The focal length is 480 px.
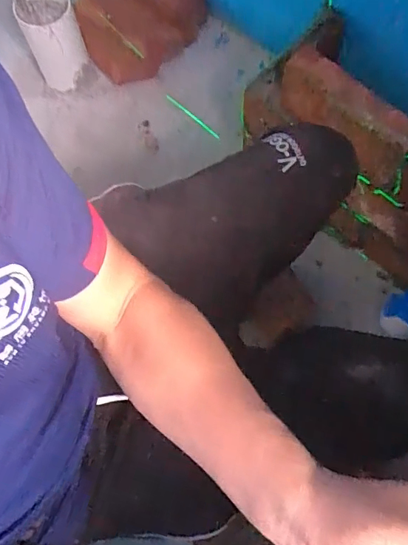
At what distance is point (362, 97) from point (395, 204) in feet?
0.566

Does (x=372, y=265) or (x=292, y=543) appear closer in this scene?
(x=292, y=543)

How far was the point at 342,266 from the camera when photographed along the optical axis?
940mm

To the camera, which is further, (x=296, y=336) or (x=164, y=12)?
(x=164, y=12)

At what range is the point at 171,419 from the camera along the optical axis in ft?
1.144

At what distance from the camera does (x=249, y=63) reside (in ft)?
3.635

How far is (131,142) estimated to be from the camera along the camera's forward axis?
1110 mm

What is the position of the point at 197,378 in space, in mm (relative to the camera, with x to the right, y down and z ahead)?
(-4, 74, 330)

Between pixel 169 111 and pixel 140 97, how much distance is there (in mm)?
72

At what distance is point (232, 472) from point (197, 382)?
2.53 inches

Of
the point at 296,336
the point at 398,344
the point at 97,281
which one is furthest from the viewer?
the point at 296,336

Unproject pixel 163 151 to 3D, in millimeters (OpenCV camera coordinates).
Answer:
(-89, -268, 1084)

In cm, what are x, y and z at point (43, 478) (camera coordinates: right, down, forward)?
(-13.9, 17.9, 41.0)

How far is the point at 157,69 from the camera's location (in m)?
1.050

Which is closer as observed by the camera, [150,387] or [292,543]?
[292,543]

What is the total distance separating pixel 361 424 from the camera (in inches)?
19.21

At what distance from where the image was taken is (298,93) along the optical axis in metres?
0.725

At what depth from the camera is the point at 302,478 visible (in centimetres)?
26.3

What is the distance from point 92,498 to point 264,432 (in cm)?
29.8

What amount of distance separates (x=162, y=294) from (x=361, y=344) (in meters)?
0.231

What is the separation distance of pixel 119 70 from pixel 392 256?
698 mm

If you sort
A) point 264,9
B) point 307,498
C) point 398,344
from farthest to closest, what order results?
point 264,9 → point 398,344 → point 307,498

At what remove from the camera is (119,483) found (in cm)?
50.0
